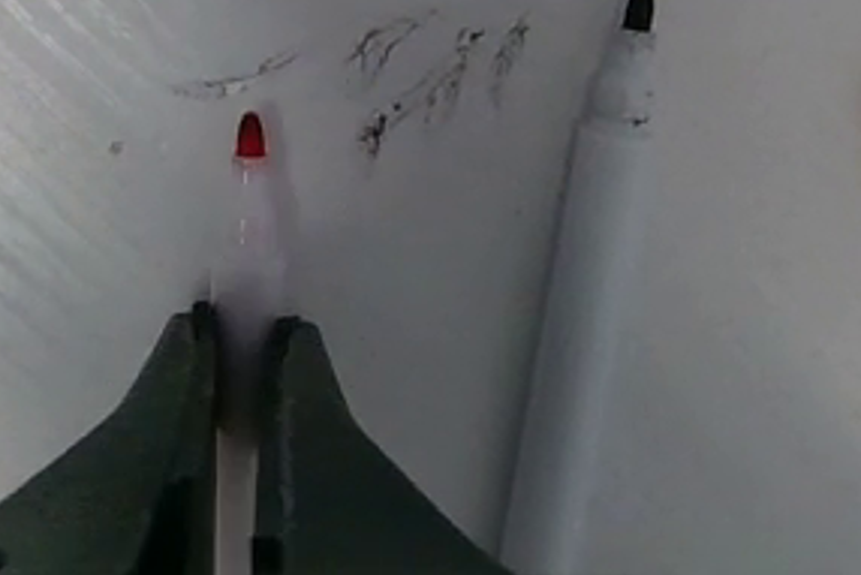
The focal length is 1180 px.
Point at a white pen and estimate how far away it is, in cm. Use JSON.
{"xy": [579, 404], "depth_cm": 15.6}
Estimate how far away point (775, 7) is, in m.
0.143
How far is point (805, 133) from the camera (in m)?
0.147
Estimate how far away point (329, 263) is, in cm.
14.8
